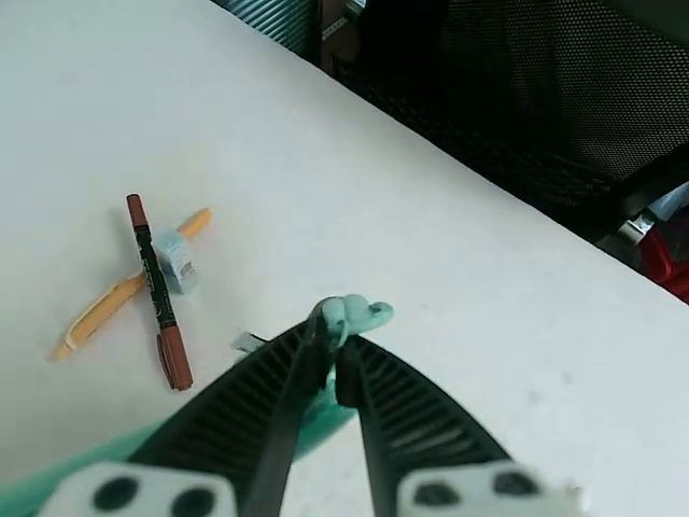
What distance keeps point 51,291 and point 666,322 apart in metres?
0.447

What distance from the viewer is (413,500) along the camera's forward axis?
0.241 ft

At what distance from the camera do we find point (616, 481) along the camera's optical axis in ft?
1.085

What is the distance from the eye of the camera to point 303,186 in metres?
0.368

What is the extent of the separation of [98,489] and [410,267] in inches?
11.81

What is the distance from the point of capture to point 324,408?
0.452 feet

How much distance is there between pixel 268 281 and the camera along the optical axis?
1.097 feet

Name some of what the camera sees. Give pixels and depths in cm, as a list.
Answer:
- orange pencil (120, 296): 30.3 cm
- pale blue eraser (174, 262): 30.3 cm
- brown pen (156, 284): 29.4 cm

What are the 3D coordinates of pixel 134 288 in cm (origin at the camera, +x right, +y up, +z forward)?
(-13.9, -1.8, 30.8)

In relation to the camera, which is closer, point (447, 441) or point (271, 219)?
point (447, 441)

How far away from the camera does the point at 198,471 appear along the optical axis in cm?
8.0

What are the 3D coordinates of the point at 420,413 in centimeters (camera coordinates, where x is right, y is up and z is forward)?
(1.4, -3.1, 9.9)

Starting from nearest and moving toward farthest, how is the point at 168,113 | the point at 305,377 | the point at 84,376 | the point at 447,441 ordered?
the point at 447,441
the point at 305,377
the point at 84,376
the point at 168,113

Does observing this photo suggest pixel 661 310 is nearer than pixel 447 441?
No

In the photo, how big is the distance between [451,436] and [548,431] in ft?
0.919

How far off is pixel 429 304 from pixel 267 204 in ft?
0.456

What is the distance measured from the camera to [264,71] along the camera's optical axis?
1.317 ft

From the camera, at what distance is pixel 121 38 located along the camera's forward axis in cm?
38.7
